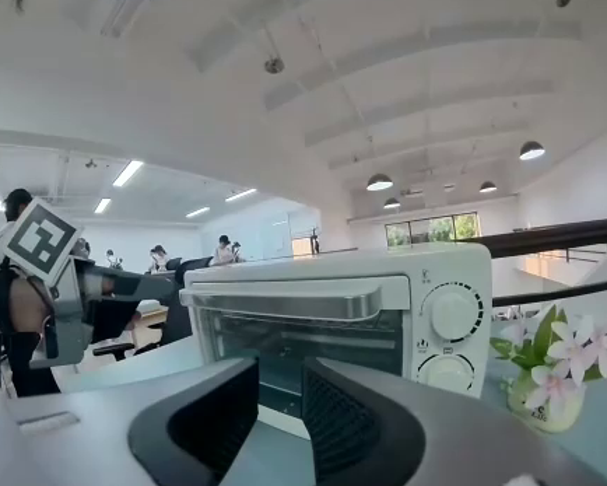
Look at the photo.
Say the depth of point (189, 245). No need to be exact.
Its depth is about 543 centimetres.
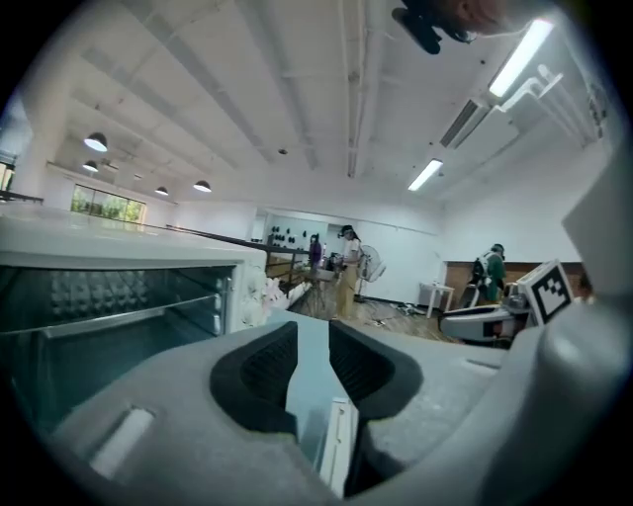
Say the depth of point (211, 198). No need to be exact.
Its depth is about 473 centimetres.
